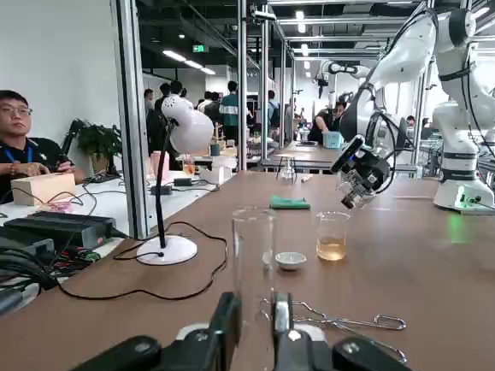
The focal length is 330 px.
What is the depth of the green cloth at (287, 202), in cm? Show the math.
True span ≈ 14.3 cm
Endpoints: (270, 201), (309, 204)
Span in the image = √((309 − 270)² + (204 − 201)²) = 39 px
Distance from the camera = focal length × true span / span in the image = 330 × 14.3 / 39 = 121.0 cm
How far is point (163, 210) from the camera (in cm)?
118.1
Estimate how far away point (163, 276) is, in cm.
67.3
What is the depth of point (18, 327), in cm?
50.0
